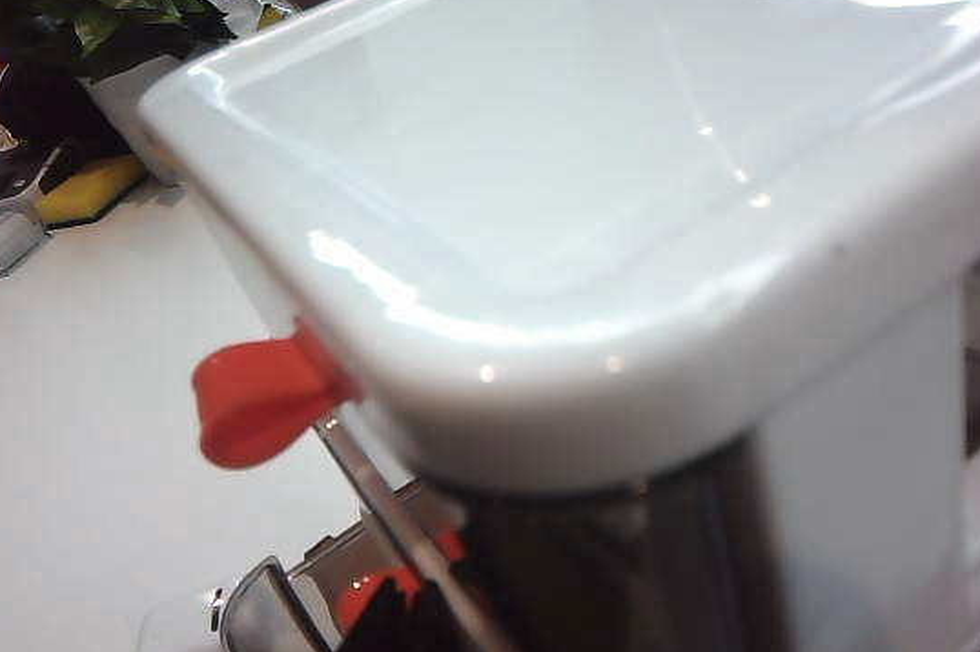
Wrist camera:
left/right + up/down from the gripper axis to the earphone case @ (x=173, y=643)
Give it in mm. The sideways and vertical offset from the gripper's axis to the earphone case @ (x=173, y=643) is 124 mm to the left and 221 mm down.
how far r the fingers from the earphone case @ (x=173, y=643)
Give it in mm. Measured from the fingertips, the earphone case @ (x=173, y=643) is 296 mm away.
